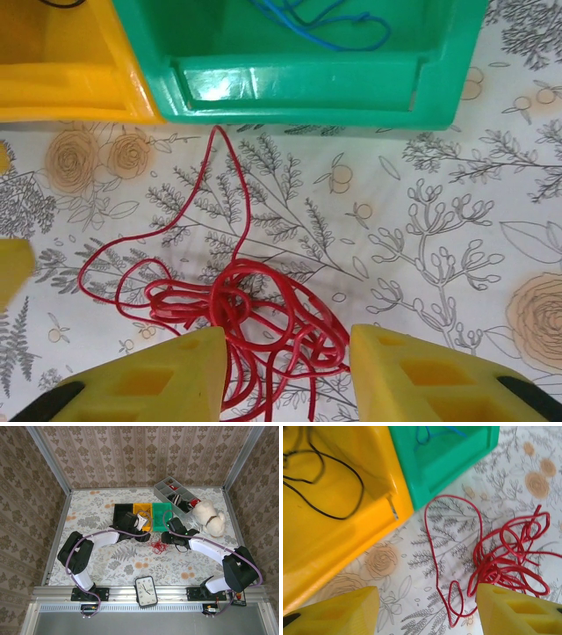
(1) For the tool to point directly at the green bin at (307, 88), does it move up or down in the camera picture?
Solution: Up
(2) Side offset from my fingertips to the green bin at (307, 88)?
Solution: Right 0.9 cm
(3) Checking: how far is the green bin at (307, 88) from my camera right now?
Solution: About 13.0 cm
